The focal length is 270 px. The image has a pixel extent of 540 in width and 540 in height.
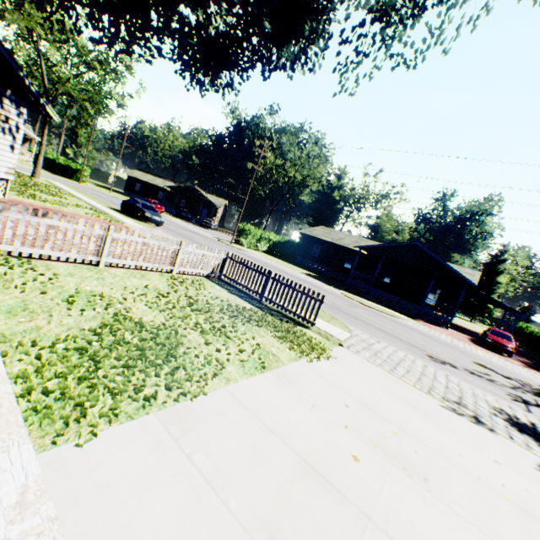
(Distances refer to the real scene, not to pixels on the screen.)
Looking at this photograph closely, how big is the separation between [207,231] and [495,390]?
36190 millimetres

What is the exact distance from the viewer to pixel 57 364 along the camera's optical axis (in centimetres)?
362

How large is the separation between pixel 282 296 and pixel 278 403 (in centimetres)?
585

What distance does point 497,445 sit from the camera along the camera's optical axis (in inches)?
230

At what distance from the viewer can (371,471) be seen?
376 centimetres

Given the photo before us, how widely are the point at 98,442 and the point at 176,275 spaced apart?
774cm

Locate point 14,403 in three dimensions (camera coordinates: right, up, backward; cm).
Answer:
(-254, -133, -269)

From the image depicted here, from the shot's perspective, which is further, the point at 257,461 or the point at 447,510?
the point at 447,510

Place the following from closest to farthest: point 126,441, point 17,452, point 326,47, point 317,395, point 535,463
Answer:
point 17,452 → point 126,441 → point 317,395 → point 535,463 → point 326,47

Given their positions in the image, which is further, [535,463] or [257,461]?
[535,463]

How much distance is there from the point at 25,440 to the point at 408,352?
11740mm

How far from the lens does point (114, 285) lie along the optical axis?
23.1 ft

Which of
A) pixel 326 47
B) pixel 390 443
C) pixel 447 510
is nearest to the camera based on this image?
pixel 447 510

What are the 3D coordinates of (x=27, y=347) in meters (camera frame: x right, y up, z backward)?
(-3.28, -1.04, -3.65)

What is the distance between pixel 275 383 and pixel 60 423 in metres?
3.29

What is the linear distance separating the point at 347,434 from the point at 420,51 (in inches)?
411

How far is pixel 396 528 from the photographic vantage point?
3025 mm

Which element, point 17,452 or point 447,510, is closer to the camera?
point 17,452

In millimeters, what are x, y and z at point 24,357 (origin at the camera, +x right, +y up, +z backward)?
(-3241, -1155, -3570)

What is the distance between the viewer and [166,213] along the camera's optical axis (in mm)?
49906

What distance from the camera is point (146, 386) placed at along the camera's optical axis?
12.6 ft

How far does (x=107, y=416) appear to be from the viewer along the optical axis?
3.12m

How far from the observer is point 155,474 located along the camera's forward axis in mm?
2674
